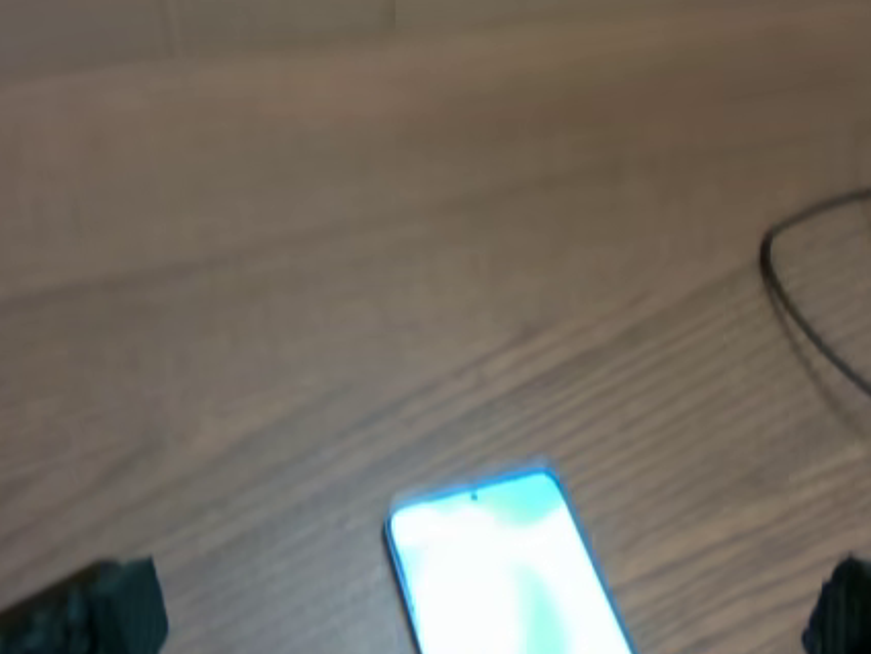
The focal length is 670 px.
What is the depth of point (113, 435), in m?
0.264
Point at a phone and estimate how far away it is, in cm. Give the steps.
Position in the image: (527, 650)
Endpoints: (418, 650), (607, 593)
Apparent size = √((607 - 418)² + (650 - 593)²) = 197 px
True size ≈ 7.4 cm
Distance = focal length × true size / apparent size = 670 × 7.4 / 197 = 25.2 cm
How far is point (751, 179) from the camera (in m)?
0.431
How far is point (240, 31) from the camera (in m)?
0.402
